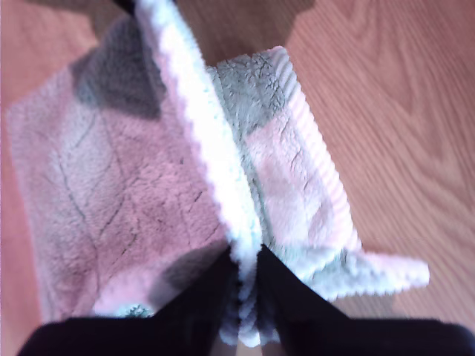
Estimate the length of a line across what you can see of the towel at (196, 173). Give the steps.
True span ≈ 15.8 cm
Opposite edges: (31, 232), (318, 130)
Apparent span = √((318 - 31)² + (232 - 130)²) = 305 px
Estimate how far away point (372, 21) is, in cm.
22.2
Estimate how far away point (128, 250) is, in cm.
15.4
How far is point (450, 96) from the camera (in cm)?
22.1
